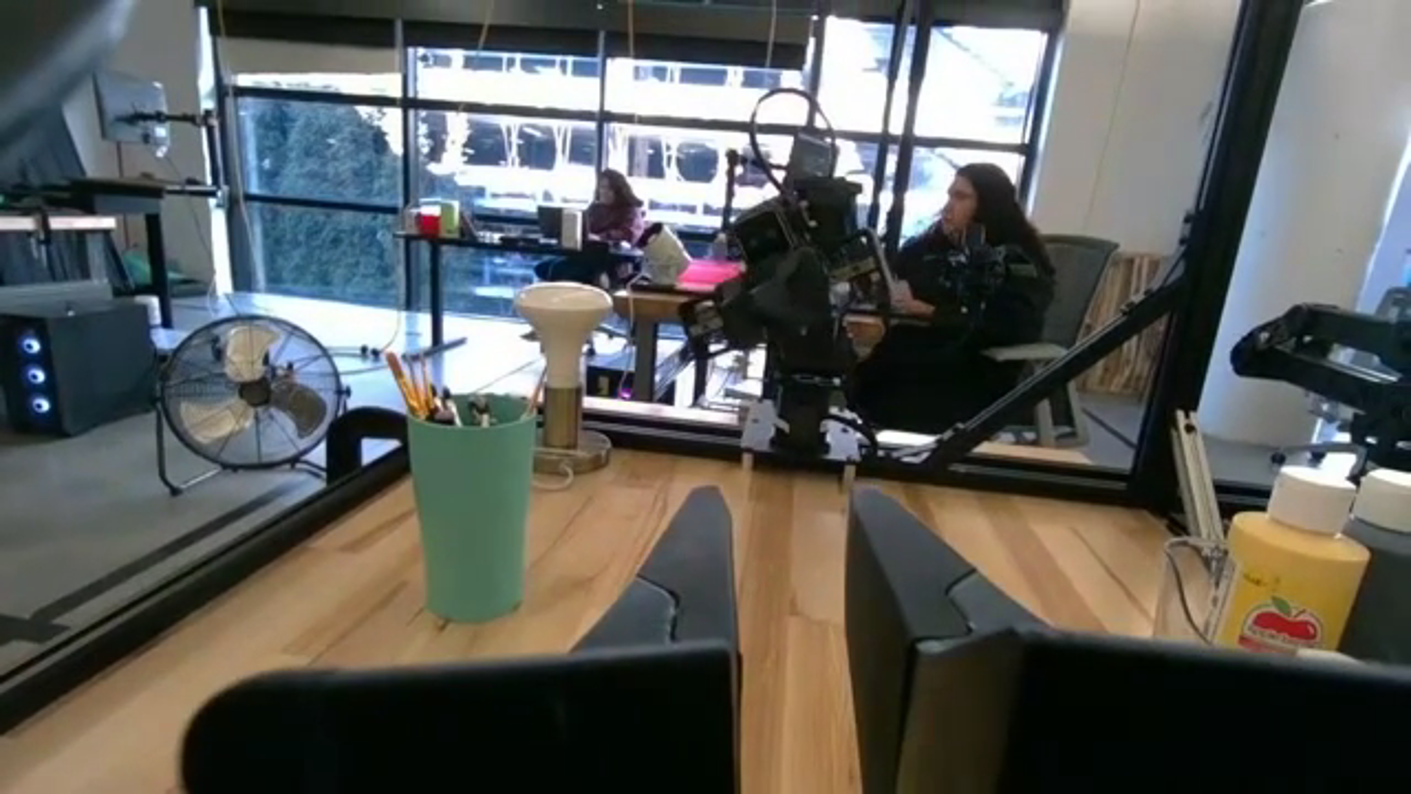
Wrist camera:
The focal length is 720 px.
If the photo were rotated 180 degrees, which side of the yellow bottle at pixel (x=1295, y=570) would the teal cup be on, right or left?
right

If the yellow bottle at pixel (x=1295, y=570) and the teal cup were swept rightward together in the camera's view, which of the teal cup or the yellow bottle at pixel (x=1295, y=570) would be at the back, liable to be bumped from behind?
the teal cup

